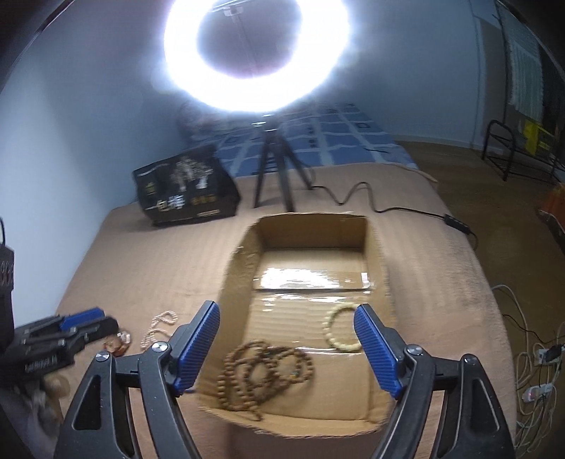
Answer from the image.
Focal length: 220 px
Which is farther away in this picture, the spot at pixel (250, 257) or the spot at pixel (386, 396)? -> the spot at pixel (250, 257)
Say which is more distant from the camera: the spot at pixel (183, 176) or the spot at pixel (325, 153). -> the spot at pixel (325, 153)
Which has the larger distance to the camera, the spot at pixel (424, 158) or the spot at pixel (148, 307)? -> the spot at pixel (424, 158)
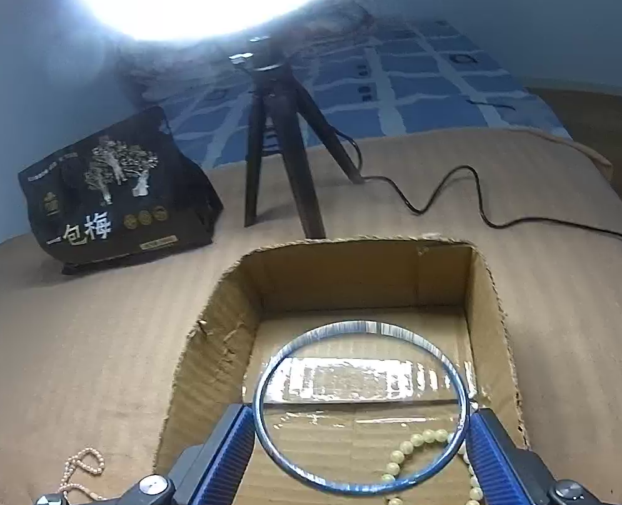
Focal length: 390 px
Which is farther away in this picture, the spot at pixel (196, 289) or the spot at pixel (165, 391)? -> the spot at pixel (196, 289)
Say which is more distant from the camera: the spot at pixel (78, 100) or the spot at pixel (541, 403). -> the spot at pixel (78, 100)
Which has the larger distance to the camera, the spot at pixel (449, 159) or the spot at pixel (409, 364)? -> the spot at pixel (449, 159)
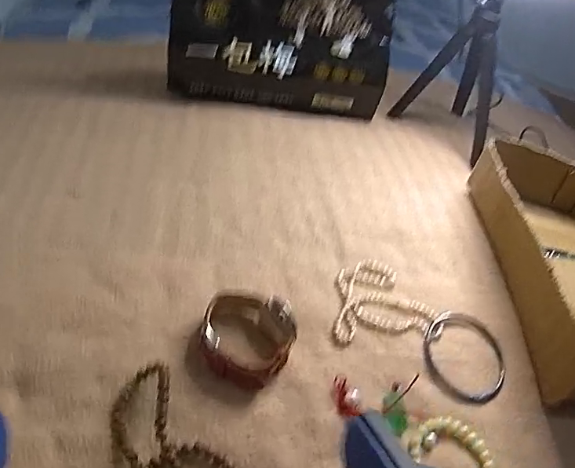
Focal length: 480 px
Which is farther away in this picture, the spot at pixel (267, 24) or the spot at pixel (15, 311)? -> the spot at pixel (267, 24)
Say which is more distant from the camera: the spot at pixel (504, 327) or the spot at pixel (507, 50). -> the spot at pixel (507, 50)
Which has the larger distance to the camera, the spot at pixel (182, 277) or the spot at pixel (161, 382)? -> the spot at pixel (182, 277)
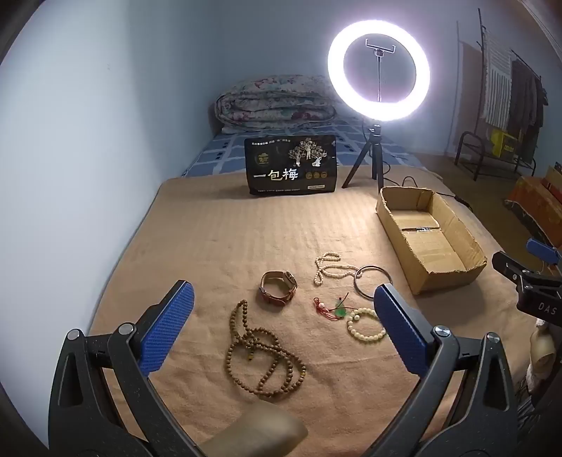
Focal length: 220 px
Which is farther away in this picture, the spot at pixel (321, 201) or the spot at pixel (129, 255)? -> the spot at pixel (321, 201)
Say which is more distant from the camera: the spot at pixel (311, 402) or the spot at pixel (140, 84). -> the spot at pixel (140, 84)
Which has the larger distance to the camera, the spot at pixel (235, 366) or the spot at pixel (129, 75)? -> the spot at pixel (129, 75)
